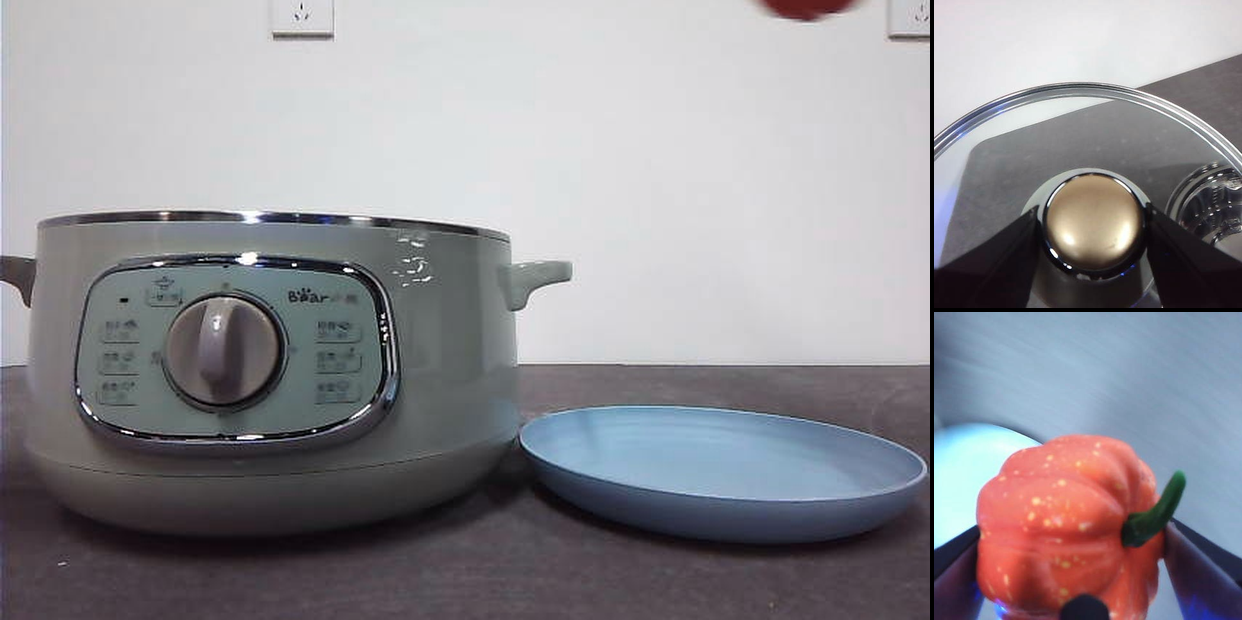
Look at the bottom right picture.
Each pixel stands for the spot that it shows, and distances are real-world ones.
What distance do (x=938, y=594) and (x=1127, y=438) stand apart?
0.386m

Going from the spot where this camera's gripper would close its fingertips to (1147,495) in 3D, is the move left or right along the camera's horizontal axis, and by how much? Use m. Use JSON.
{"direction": "right", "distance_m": 0.027}

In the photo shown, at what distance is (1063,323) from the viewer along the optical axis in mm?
454

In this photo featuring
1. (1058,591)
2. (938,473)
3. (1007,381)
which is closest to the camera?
(1058,591)

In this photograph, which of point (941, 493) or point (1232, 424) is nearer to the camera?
point (941, 493)

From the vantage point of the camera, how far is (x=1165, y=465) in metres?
0.462

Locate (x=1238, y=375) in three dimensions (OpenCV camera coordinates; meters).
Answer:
(0.268, -0.161, 0.525)

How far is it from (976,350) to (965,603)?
392mm

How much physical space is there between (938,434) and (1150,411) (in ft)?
1.028

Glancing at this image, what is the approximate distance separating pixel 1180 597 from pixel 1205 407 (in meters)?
0.437

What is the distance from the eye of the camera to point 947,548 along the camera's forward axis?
0.097 metres

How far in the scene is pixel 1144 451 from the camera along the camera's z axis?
0.455 meters

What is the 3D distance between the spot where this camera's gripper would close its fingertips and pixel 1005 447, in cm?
28.5

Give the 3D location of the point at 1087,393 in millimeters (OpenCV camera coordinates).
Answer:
(-1, -112, 445)

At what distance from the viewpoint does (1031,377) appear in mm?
426

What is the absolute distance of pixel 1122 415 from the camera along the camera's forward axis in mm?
455

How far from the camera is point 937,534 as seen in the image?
14.16 inches

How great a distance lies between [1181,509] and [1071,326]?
33.5cm

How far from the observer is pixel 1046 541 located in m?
0.078

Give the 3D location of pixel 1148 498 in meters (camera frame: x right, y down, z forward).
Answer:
(0.024, 0.013, 0.114)

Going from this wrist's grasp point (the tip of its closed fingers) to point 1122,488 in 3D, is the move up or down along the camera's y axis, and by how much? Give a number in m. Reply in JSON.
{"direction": "up", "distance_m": 0.018}

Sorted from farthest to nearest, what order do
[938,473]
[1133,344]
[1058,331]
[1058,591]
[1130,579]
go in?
[1133,344], [1058,331], [938,473], [1130,579], [1058,591]

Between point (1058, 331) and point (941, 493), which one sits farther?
point (1058, 331)

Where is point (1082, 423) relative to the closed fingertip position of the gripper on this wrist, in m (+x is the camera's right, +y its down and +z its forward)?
(-0.005, -0.090, 0.301)

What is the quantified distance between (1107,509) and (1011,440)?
32.6 cm

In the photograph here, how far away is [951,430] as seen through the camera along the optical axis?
1.263 ft
